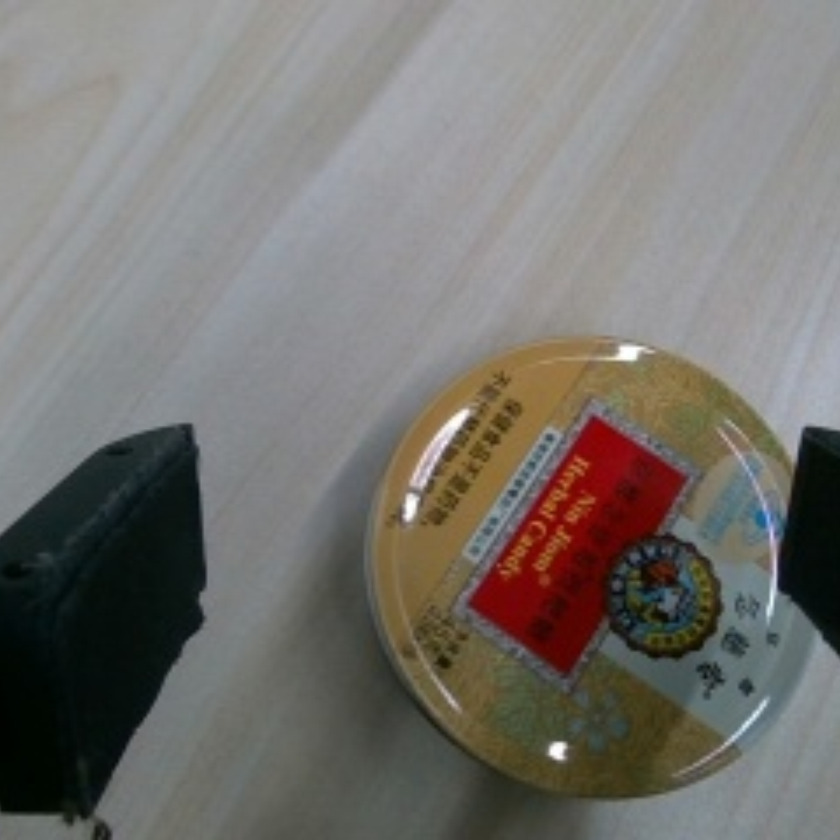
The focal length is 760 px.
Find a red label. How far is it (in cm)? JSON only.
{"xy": [614, 484], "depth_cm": 12.2}
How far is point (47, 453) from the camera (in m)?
0.142
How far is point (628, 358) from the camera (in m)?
0.127
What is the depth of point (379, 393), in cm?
14.8
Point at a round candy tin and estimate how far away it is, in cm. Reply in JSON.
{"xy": [600, 638], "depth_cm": 11.6}
